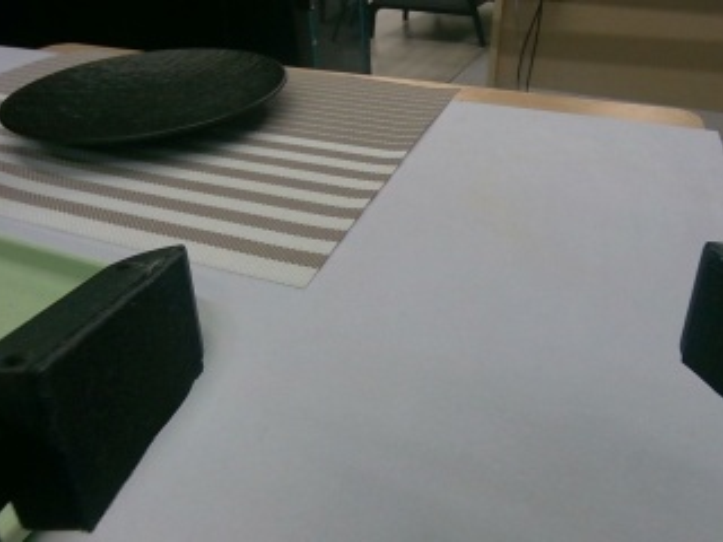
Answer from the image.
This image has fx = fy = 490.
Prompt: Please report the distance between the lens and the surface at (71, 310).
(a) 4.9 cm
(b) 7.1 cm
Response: b

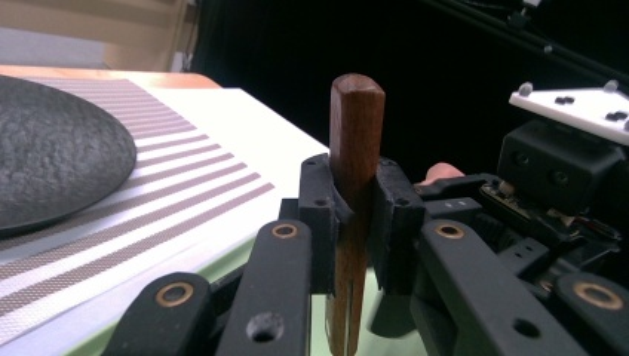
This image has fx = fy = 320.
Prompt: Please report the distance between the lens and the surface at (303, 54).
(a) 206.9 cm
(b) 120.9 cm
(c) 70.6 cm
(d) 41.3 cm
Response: b

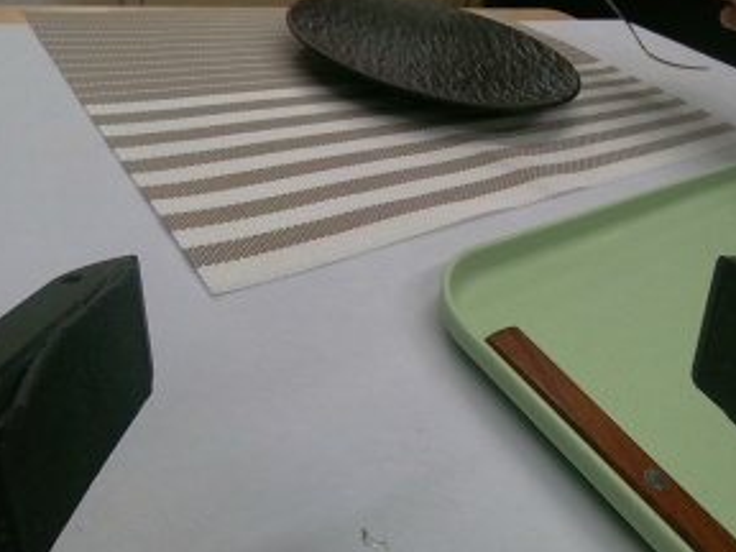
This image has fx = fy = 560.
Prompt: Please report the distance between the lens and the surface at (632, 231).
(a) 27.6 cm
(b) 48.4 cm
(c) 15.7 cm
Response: a

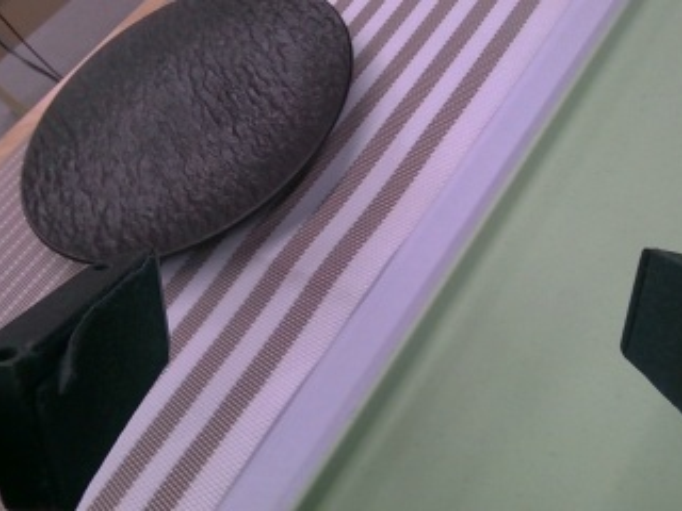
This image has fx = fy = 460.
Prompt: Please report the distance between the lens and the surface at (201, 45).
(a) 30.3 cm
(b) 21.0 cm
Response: a

